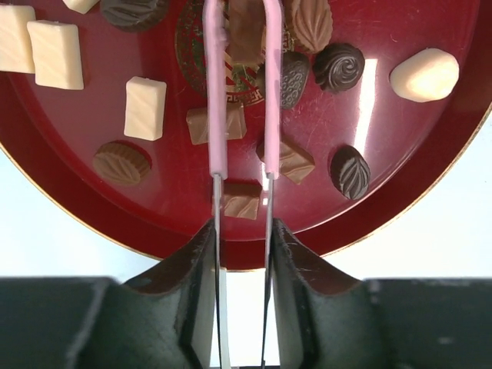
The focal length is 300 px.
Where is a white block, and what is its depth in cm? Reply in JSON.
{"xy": [144, 108], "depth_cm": 17.8}
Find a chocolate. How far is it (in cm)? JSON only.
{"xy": [342, 64], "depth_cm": 16.7}
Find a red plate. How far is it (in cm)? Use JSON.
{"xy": [170, 211], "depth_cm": 22.7}
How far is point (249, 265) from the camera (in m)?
0.225
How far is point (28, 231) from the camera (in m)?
0.239
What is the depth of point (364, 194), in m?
0.222
